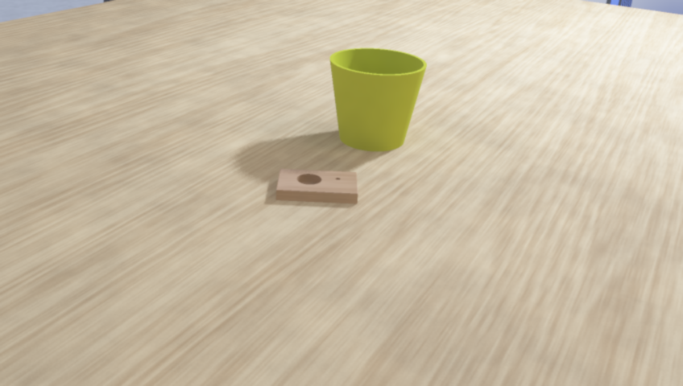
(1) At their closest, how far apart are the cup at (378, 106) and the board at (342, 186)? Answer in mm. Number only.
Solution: 66
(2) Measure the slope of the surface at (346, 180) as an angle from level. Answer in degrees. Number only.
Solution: 0
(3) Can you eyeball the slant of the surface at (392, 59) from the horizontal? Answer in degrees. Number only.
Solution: 80
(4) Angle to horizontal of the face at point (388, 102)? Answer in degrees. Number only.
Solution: 80
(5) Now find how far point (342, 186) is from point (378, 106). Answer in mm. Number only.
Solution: 100
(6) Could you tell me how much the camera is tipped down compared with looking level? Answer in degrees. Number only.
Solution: 27
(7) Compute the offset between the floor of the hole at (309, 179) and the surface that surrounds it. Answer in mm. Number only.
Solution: 7
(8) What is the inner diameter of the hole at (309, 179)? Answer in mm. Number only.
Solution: 20
